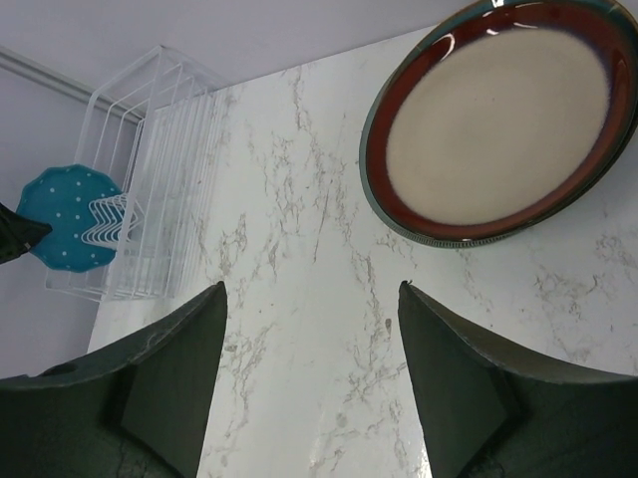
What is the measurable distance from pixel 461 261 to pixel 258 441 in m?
0.308

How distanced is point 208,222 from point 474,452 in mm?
575

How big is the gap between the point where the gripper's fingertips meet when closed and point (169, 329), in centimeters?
6.1

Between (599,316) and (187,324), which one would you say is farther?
(599,316)

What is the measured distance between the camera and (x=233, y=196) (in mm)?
585

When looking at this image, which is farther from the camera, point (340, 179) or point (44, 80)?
point (44, 80)

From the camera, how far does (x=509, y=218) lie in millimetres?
272

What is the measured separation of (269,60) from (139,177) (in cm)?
43.0

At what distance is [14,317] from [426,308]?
91.7 centimetres

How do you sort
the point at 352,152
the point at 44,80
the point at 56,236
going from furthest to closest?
1. the point at 44,80
2. the point at 56,236
3. the point at 352,152

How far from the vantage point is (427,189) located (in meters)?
0.329

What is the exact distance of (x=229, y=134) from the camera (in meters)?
0.628

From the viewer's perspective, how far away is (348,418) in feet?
1.237

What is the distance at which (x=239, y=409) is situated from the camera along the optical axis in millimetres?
479

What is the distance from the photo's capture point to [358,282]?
0.404 m

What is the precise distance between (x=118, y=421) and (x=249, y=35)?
53.3 cm

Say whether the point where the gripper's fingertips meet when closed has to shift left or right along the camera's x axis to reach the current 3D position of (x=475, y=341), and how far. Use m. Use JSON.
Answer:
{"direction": "right", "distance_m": 0.038}

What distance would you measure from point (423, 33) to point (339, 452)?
17.43 inches

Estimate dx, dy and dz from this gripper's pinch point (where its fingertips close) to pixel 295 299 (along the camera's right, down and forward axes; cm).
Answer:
(-2.3, 4.9, 30.8)

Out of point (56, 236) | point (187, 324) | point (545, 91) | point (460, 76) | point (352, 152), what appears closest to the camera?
point (187, 324)

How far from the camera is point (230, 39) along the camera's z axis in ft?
1.723

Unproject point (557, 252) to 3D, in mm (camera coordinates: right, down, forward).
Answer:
(181, 9, 291)

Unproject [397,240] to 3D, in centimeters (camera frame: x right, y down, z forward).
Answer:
(7.9, 0.1, 38.4)

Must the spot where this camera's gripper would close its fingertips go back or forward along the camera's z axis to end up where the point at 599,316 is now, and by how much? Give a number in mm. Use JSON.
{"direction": "forward", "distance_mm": 118}

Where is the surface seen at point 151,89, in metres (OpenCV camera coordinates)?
(-0.318, -0.288, 0.739)

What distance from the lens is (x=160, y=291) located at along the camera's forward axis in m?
0.666

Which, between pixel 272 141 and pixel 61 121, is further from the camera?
pixel 61 121
